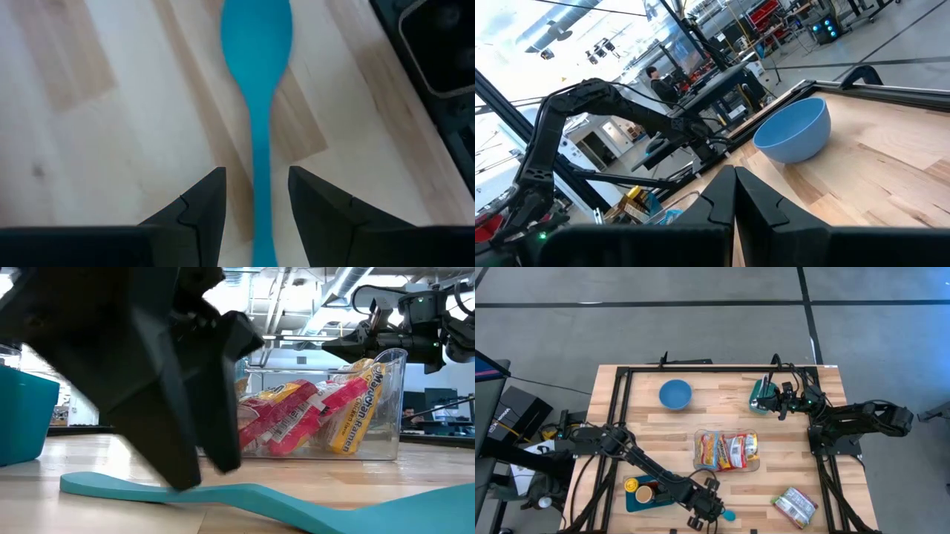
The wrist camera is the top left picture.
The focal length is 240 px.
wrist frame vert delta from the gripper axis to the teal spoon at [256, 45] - up by 57mm
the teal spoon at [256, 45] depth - 119mm
